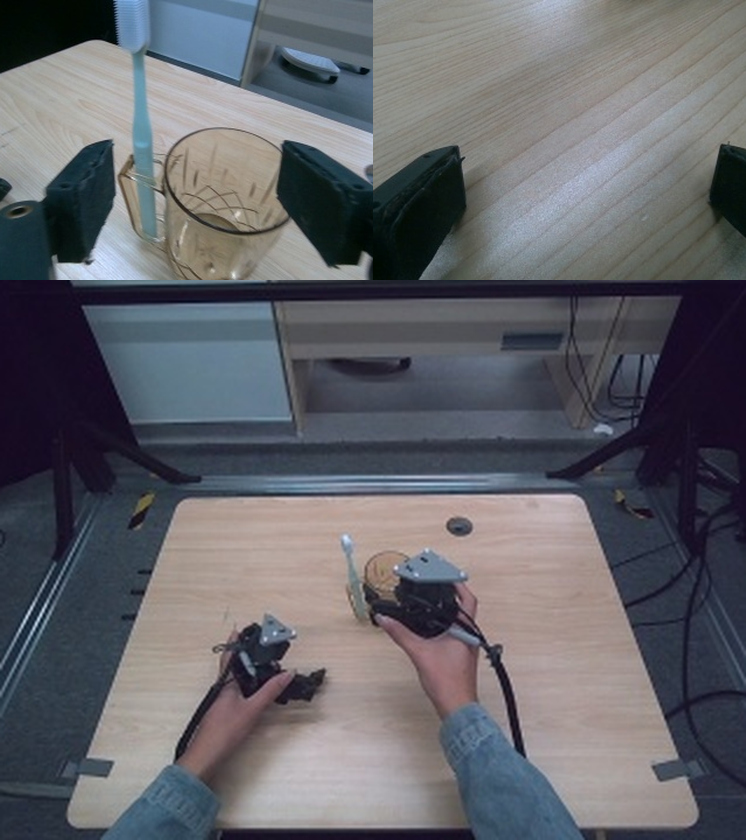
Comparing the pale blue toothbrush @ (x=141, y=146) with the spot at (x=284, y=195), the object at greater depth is the pale blue toothbrush @ (x=141, y=146).
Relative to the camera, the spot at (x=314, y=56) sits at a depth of 191.9 centimetres.
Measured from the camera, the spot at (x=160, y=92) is 39.7 centimetres away.
